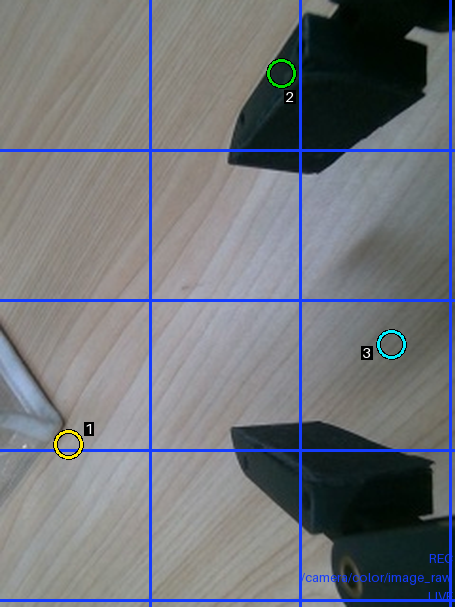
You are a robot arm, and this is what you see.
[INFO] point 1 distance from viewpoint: 170 mm.
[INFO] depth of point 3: 117 mm.
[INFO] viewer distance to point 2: 74 mm.
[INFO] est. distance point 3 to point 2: 77 mm.
